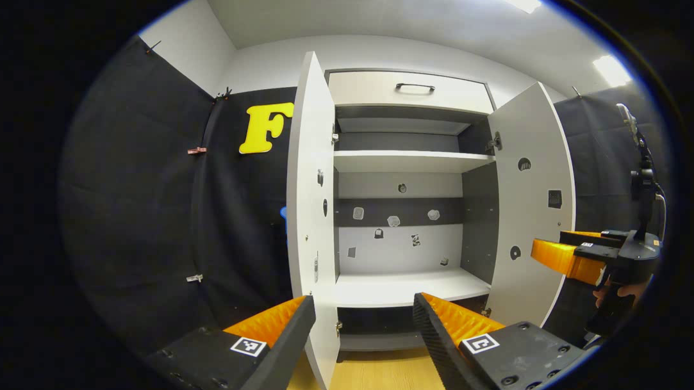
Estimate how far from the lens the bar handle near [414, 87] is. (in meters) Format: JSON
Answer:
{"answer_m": 0.420}
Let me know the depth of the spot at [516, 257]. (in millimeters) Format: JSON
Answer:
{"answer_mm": 271}
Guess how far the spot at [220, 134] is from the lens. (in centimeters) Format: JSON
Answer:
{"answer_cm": 73.6}
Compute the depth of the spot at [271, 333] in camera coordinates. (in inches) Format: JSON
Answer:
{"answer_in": 3.1}
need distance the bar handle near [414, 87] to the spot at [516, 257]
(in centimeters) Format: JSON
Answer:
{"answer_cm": 48.7}
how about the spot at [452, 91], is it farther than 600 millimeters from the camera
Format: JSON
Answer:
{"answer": false}
